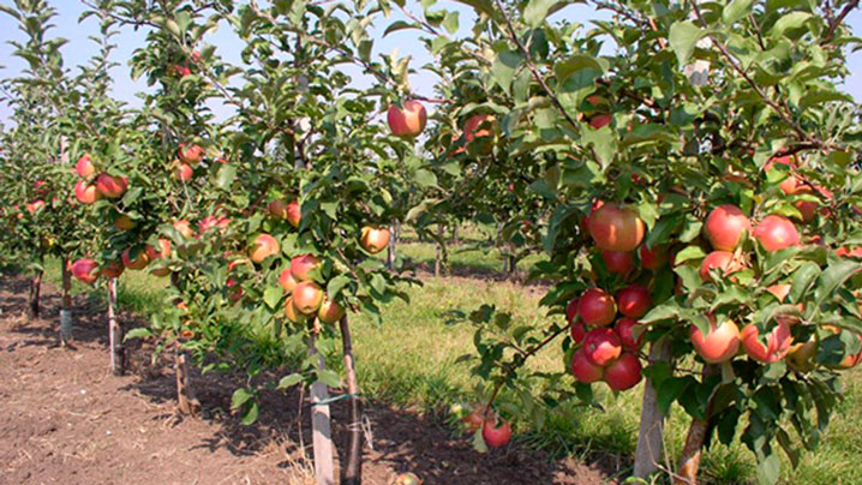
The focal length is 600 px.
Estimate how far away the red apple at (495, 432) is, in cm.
203.7
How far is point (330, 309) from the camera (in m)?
1.969
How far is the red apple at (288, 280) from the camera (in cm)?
197.3
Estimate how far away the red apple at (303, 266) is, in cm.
193.0
